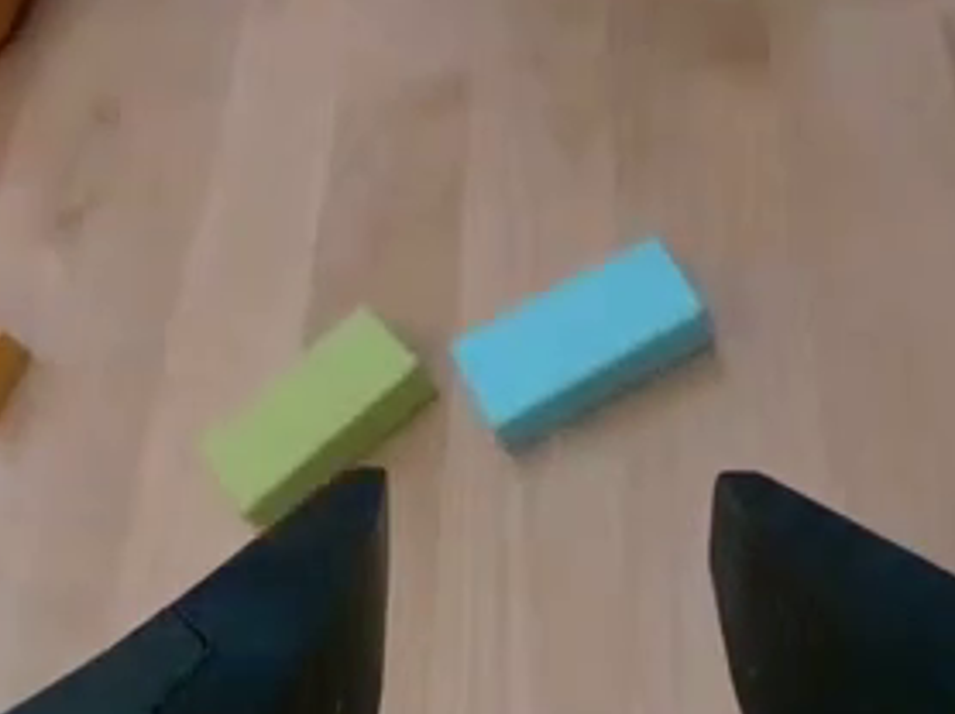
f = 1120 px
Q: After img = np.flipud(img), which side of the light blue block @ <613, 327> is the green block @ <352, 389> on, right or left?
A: Left
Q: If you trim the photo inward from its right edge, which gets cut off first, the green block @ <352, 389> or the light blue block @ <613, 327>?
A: The light blue block
